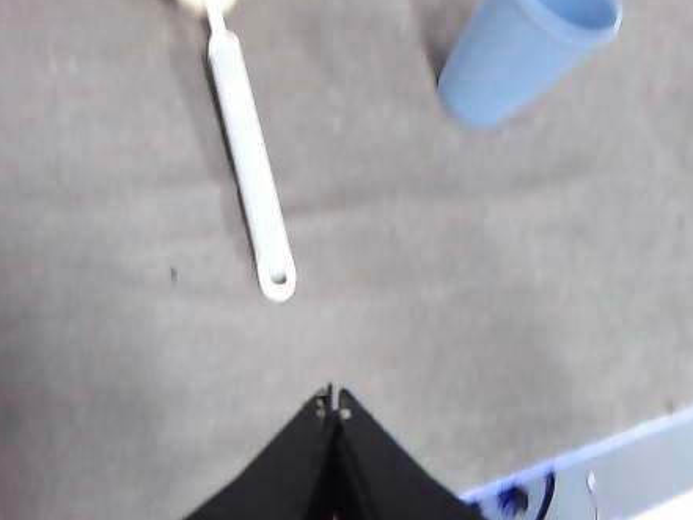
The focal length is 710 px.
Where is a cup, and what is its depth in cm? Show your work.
Pixel: (538, 47)
Edge pixels: (476, 9), (575, 64)
Size in pixels = √((575 − 476)² + (64 − 9)²) = 113 px
True size ≈ 7.0 cm
Depth = focal length × true size ÷ size in pixels = 710 × 7.0 ÷ 113 = 44.0 cm
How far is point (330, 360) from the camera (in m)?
0.375
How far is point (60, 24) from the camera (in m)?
0.408
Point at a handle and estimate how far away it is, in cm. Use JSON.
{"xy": [263, 212], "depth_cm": 38.9}
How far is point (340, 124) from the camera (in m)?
0.452
